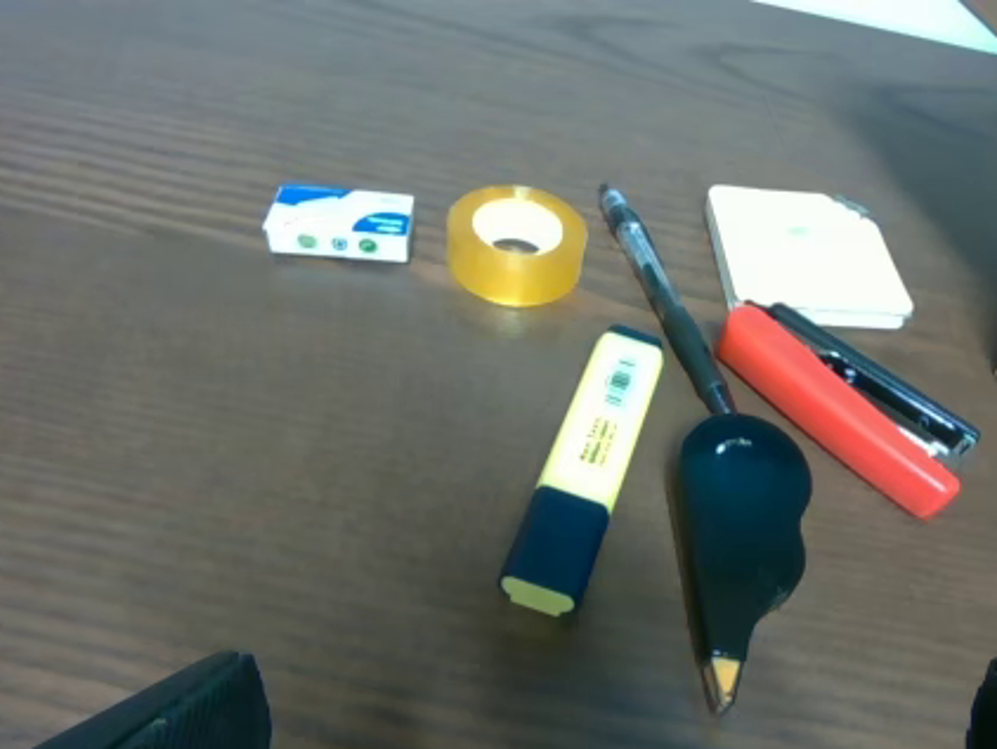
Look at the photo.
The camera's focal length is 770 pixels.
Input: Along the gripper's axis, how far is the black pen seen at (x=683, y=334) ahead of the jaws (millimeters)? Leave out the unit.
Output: 213
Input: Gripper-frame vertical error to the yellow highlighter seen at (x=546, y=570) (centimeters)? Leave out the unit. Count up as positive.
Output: -5.9
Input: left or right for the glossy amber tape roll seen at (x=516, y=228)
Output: left
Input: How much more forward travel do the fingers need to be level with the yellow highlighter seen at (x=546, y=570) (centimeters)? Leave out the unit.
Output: 10.6
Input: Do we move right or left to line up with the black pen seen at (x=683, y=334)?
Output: right
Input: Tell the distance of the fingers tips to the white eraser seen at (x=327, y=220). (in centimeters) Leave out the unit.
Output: 25.2
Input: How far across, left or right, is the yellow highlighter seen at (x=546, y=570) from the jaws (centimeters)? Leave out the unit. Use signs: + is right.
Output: -1.8
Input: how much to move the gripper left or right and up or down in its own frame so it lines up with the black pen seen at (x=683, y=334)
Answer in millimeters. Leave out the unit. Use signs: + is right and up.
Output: [28, -27]
